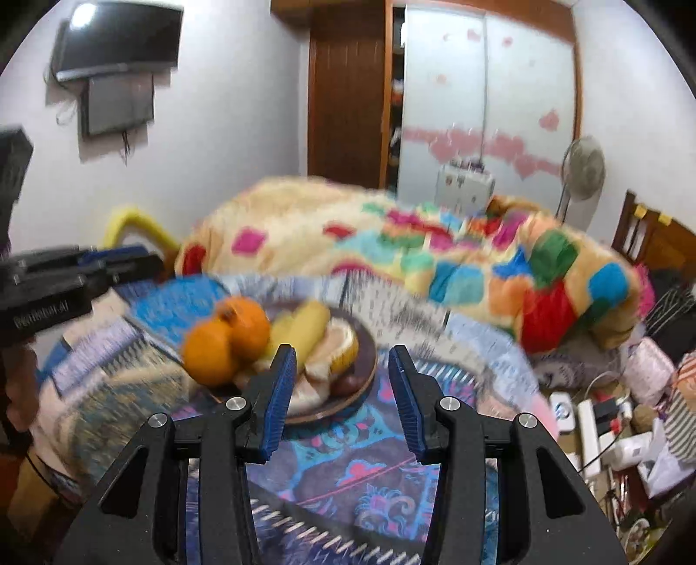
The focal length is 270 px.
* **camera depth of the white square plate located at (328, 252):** Not visible.
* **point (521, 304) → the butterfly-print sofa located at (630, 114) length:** Butterfly-print sofa not visible.
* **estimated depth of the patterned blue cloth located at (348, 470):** 18.7 cm.
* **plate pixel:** (363, 374)
